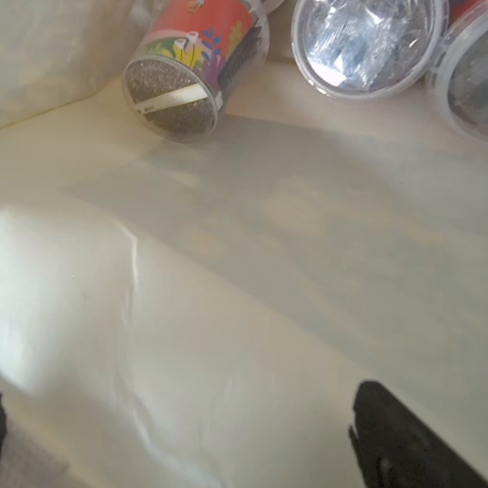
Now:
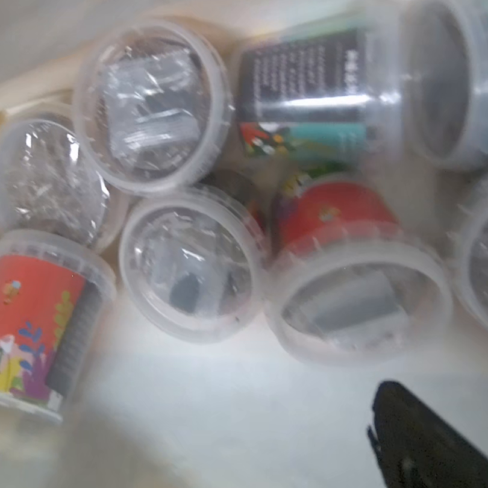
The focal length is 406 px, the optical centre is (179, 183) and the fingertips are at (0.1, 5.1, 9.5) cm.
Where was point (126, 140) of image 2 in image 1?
out of view
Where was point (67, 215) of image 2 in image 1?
out of view
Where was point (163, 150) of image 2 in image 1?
out of view
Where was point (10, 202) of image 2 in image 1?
out of view
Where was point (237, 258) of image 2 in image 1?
[414, 23]
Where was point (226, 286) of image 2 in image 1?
[394, 51]
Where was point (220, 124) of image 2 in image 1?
out of view
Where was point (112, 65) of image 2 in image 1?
out of view
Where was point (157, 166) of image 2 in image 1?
out of view
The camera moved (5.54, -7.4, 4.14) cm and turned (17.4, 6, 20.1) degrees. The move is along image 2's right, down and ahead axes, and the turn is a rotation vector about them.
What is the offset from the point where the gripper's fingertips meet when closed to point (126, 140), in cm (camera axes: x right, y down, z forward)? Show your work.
Match in image 1: out of view, so can't triangulate
Estimated depth: about 19.0 cm
Right of the camera = (x - centre x) * depth / focal length = (126 - 179) * 19.0 / 406 = -2.5 cm
Down from the camera = (y - centre y) * depth / focal length = (140 - 183) * 19.0 / 406 = -2.0 cm
Offset = (right, down, depth) - fingertips = (-2.5, -2.0, 19.0) - (0.1, 5.1, 9.5) = (-2.6, -7.1, 9.5) cm
If I closed now, would that point be between the fingertips? no
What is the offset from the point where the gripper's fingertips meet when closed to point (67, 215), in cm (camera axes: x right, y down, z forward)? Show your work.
Match in image 1: out of view, so can't triangulate
Estimated depth: about 21.3 cm
Right of the camera: about -5.9 cm
Down from the camera: about 1.5 cm
Offset = (right, down, depth) - fingertips = (-5.9, 1.5, 21.3) - (0.1, 5.1, 9.5) = (-6.0, -3.6, 11.8) cm
If I closed now, would that point be between the fingertips? no
